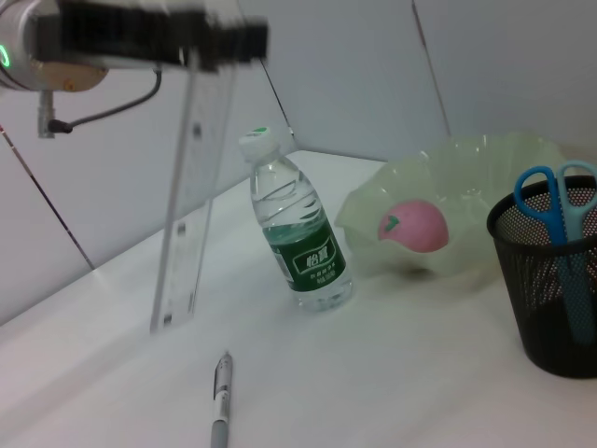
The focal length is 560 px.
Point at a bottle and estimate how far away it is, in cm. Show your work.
Pixel: (286, 204)
Edge pixels: (253, 131), (332, 307)
Apparent size = √((332 - 253)² + (307 - 131)²) = 193 px
Physical size ≈ 18.0 cm
Depth = focal length · physical size / apparent size = 560 · 18.0 / 193 = 52.2 cm
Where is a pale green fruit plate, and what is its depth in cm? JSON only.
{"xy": [469, 173], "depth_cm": 60.8}
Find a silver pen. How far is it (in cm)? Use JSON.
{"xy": [222, 382], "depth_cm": 48.5}
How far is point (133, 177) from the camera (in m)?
0.891
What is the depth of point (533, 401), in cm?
36.3
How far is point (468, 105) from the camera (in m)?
0.615
